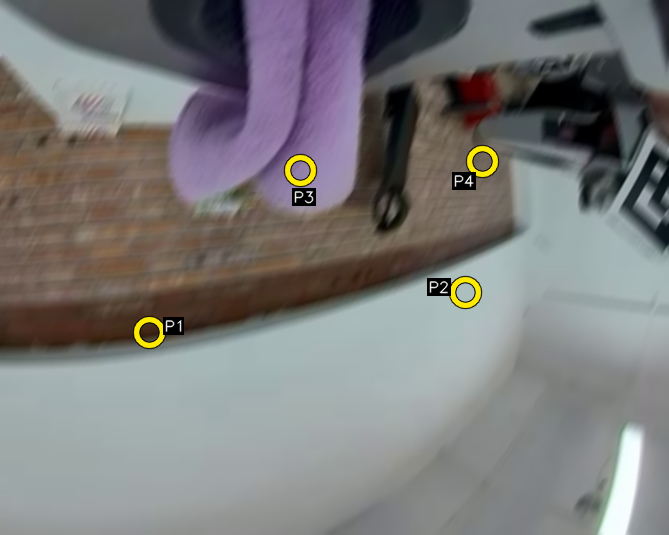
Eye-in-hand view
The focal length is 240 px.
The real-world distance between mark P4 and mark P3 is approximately 2.29 meters.
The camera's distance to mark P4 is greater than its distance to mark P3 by 1.71 meters.
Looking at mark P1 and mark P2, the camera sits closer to mark P1.
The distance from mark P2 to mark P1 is 1.66 meters.
